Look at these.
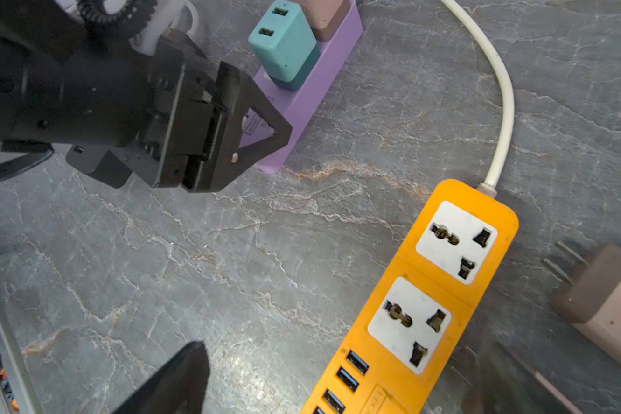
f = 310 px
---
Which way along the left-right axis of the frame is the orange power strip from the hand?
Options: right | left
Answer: right
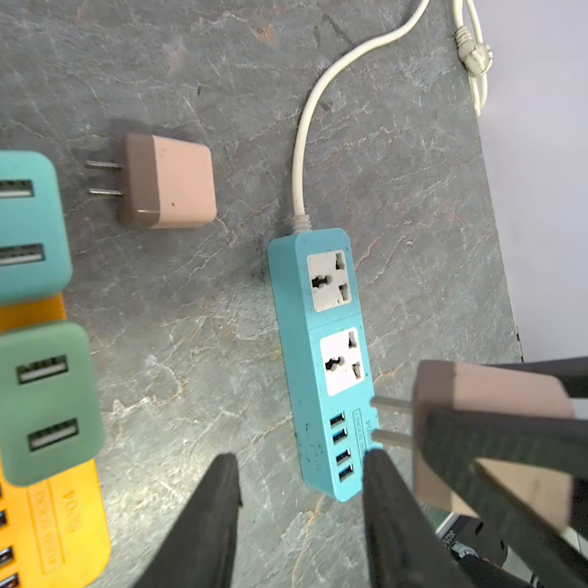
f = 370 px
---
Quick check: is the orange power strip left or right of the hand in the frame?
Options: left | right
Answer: left
